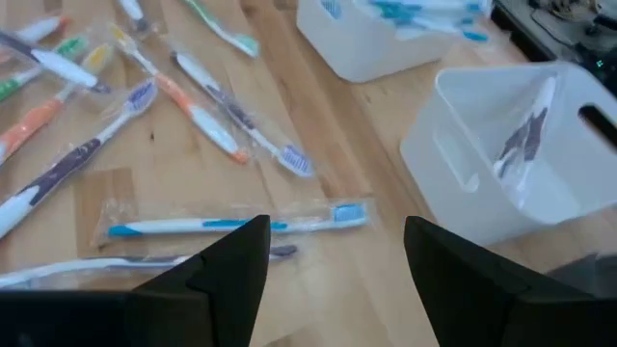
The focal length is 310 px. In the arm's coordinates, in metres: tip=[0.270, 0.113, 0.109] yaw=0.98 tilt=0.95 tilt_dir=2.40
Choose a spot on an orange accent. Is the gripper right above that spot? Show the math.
Orange accent: at (40, 116)
Going straight down, the gripper lands at: (287, 300)
Gap right in the image ≈ -0.197 m
Gap up in the image ≈ 0.123 m
Image right, in the arm's axes = (cos(yaw), sin(yaw)) = (cos(0.98), sin(0.98)) = (0.557, 0.830)
Image up, in the arm's axes = (-sin(yaw), cos(yaw)) = (-0.830, 0.557)
Move = gap right × image right + gap up × image up = -0.197 × (0.557, 0.830) + 0.123 × (-0.830, 0.557) = (-0.212, -0.095) m
Target = tip + move = (0.270, 0.113) + (-0.212, -0.095) = (0.058, 0.018) m
Length of the move = √((-0.212)² + (-0.095)²) = 0.232 m
Lined up (within 0.02 m)? 0.232 ≥ 0.02, so no
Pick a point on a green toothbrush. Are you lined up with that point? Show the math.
Green toothbrush: at (71, 47)
Going straight down, the gripper lands at: (287, 300)
Gap right in the image ≈ -0.195 m
Gap up in the image ≈ 0.191 m
Image right, in the arm's axes = (cos(yaw), sin(yaw)) = (cos(0.98), sin(0.98)) = (0.557, 0.830)
Image up, in the arm's axes = (-sin(yaw), cos(yaw)) = (-0.830, 0.557)
Move = gap right × image right + gap up × image up = -0.195 × (0.557, 0.830) + 0.191 × (-0.830, 0.557) = (-0.267, -0.055) m
Target = tip + move = (0.270, 0.113) + (-0.267, -0.055) = (0.003, 0.058) m
Length of the move = √((-0.267)² + (-0.055)²) = 0.273 m
Lined up (within 0.02 m)? 0.273 ≥ 0.02, so no
